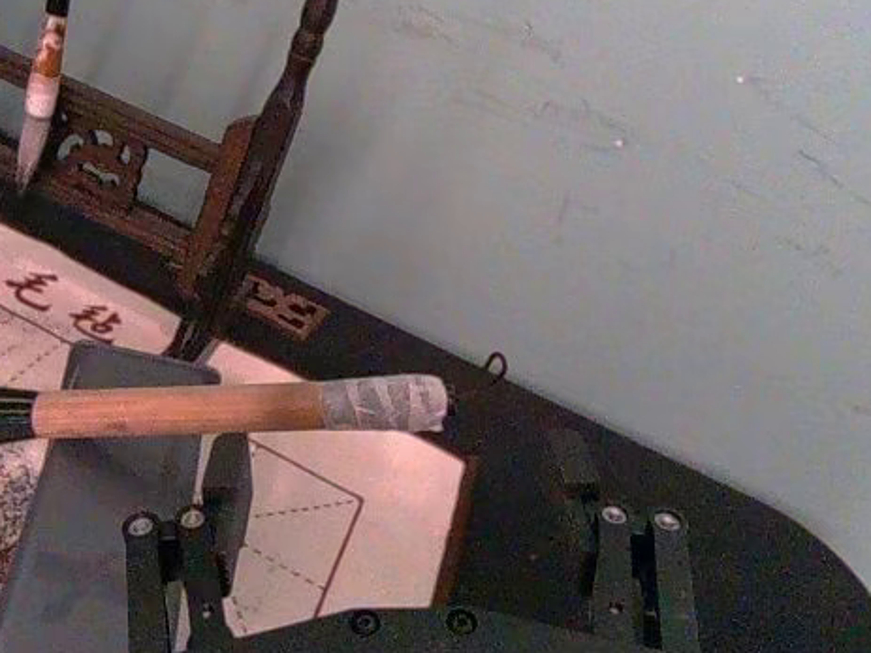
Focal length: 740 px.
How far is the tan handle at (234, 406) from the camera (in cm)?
20.6
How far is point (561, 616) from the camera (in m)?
0.30
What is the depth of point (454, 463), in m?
0.35
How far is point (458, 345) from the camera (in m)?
0.45
